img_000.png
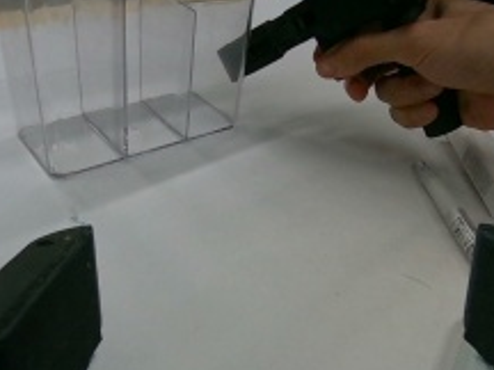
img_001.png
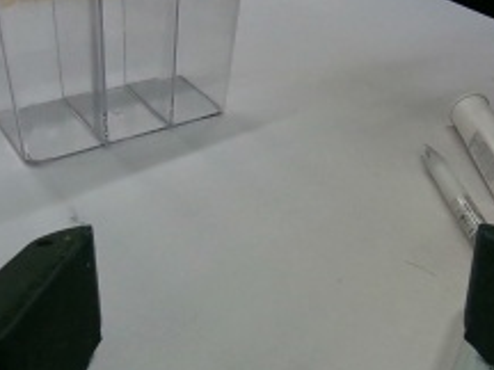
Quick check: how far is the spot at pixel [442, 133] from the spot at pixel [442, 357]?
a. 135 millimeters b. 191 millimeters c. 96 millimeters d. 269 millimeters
b

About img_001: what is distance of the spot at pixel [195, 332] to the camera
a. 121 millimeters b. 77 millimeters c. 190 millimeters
c

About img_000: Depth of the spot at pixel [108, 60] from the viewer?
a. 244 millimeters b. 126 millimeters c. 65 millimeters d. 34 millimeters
a

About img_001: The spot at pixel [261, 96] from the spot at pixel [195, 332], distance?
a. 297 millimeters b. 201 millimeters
b

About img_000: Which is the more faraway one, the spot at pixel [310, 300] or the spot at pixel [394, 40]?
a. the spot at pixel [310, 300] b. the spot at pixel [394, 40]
b

